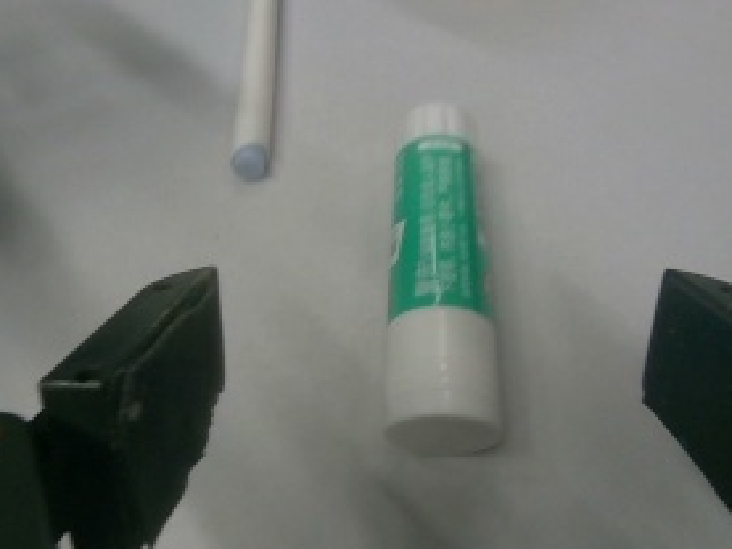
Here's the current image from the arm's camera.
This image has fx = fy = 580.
The spot at (450, 259) has a depth from the camera of 135 millimeters.
The spot at (112, 209) lies at roughly 195 millimeters from the camera.
From the lens, the spot at (247, 481) is about 137 millimeters away.
The range from the camera to the spot at (297, 518) is 131 millimeters.
Of the spot at (635, 518) and the spot at (640, 188), the camera is closer to the spot at (635, 518).
The range from the camera to the spot at (590, 120) is 190 millimeters.
